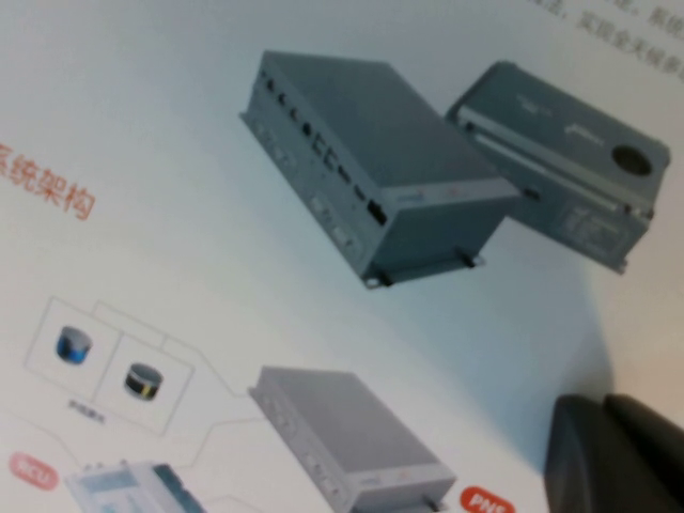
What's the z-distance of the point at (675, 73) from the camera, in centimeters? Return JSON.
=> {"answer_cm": 11.6}
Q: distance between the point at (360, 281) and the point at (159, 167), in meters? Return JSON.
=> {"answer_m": 0.046}
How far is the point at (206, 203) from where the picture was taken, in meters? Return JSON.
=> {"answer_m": 0.129}
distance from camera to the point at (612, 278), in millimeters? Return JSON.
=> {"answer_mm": 123}
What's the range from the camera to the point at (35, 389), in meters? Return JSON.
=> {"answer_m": 0.140}
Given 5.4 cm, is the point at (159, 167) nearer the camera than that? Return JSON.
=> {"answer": false}
